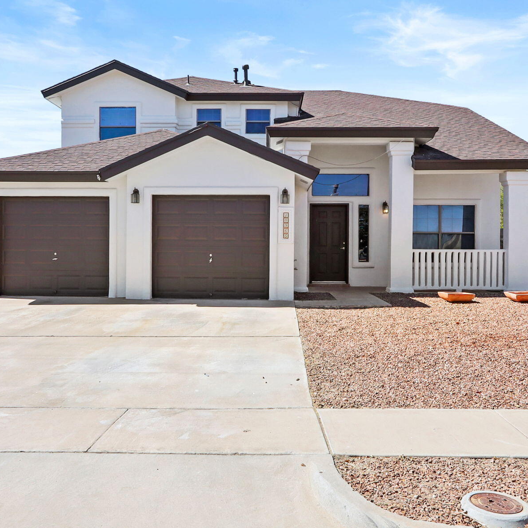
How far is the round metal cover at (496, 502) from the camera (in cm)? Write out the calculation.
Opposite edges: (469, 497), (523, 509)
Actual span ~ 33.5 cm
Span in the image = sqrt((523 - 469)**2 + (509 - 497)**2) = 55 px
Focal length ~ 510 px
Depth = focal length * actual span / span in the image = 510 * 33.5 / 55 = 310.6 cm
